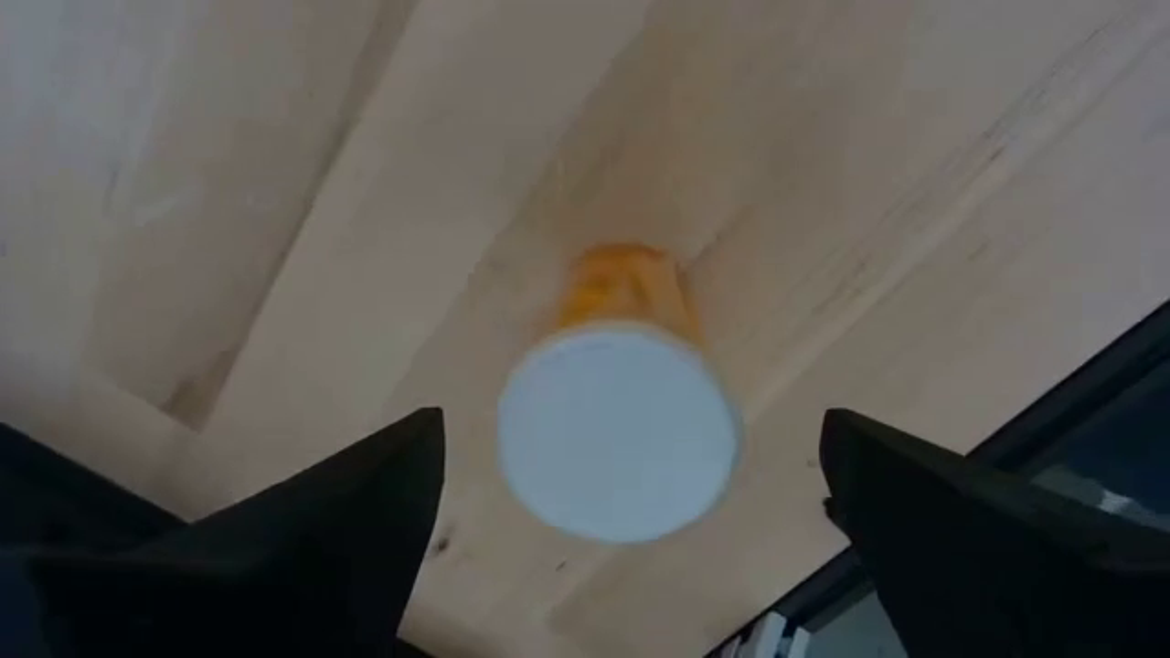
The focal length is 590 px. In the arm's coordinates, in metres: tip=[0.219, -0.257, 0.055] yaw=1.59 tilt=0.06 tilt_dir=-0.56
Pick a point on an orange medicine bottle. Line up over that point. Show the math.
Orange medicine bottle: pixel (620, 430)
Where the gripper would land: (643, 437)
Offset right in the picture ~ -0.005 m
Offset up in the picture ~ 0.004 m
Picture right, in the arm's axes = (cos(yaw), sin(yaw)) = (cos(1.59), sin(1.59)) = (-0.019, 1.000)
Picture up, in the arm's axes = (-sin(yaw), cos(yaw)) = (-1.000, -0.019)
Move = offset right * picture right + offset up * picture up = -0.005 * (-0.019, 1.000) + 0.004 * (-1.000, -0.019) = (-0.004, -0.005) m
New position = tip + move = (0.219, -0.257) + (-0.004, -0.005) = (0.215, -0.262) m
Length of the move = sqrt((-0.004)**2 + (-0.005)**2) = 0.006 m
Lined up before the move (within 0.02 m)? 0.006 < 0.02, so yes
